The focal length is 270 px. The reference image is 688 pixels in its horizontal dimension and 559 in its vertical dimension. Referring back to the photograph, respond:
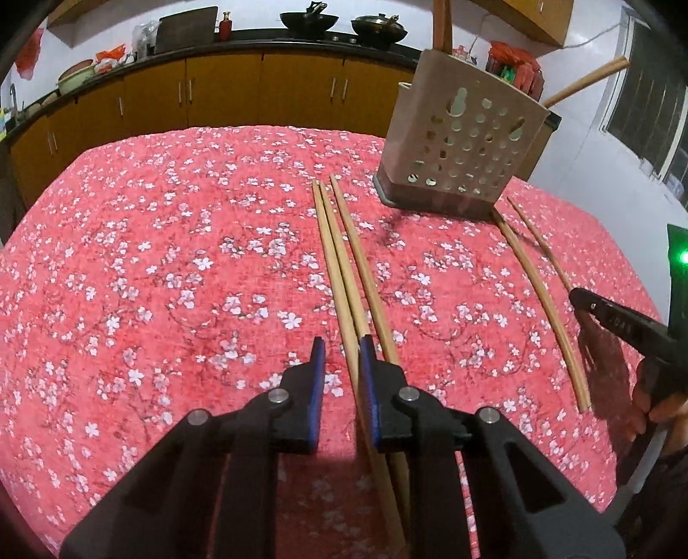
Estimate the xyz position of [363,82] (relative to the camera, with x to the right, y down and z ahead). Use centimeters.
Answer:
(10.0, -96.9, 102.5)

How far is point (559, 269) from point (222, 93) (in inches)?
55.35

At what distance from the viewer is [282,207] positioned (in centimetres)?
20.4

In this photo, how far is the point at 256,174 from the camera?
231 millimetres

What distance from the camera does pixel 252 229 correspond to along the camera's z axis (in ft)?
0.594

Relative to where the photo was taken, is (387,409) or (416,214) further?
(416,214)

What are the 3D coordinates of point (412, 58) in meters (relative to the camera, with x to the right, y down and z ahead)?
(0.366, -1.178, 0.994)

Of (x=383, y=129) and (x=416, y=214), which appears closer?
(x=416, y=214)

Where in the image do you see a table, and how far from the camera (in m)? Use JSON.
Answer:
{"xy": [129, 258], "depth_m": 0.143}

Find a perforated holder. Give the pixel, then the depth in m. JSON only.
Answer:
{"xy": [456, 151], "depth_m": 0.189}

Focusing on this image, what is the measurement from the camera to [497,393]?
0.131 meters

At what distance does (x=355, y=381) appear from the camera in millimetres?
126

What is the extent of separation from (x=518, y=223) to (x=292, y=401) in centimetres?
33.1

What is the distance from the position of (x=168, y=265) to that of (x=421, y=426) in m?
0.169

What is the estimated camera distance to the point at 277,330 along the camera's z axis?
0.137 metres

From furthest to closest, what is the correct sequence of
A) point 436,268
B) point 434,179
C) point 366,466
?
point 434,179
point 436,268
point 366,466

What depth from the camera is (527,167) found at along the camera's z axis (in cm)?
149.7

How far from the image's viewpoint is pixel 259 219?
0.622 feet

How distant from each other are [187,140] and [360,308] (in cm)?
31.3
